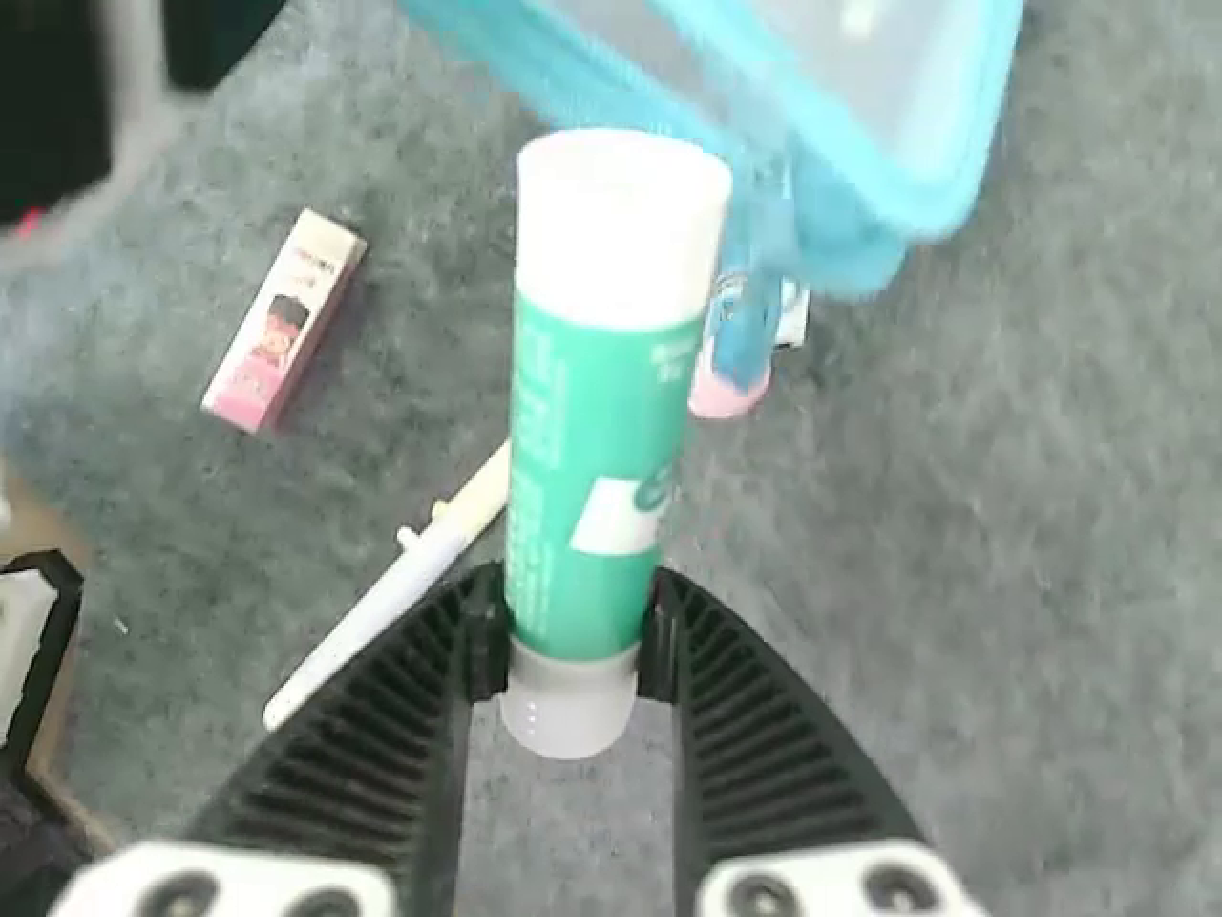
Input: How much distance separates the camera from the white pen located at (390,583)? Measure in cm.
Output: 23.9 centimeters
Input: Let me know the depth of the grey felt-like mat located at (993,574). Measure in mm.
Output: 258 millimeters
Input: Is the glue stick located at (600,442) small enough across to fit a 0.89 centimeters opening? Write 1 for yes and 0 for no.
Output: 0
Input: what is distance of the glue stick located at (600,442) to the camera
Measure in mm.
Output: 98 millimeters
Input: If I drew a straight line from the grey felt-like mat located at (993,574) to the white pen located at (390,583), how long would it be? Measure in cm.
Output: 17.6 centimeters
